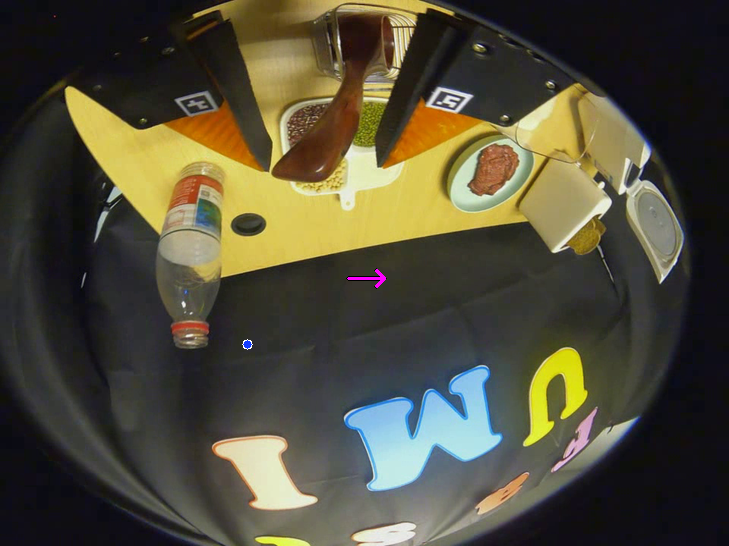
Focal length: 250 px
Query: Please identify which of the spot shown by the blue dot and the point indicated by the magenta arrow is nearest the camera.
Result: spot shown by the blue dot
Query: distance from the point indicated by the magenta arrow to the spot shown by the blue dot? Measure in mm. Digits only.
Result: 322
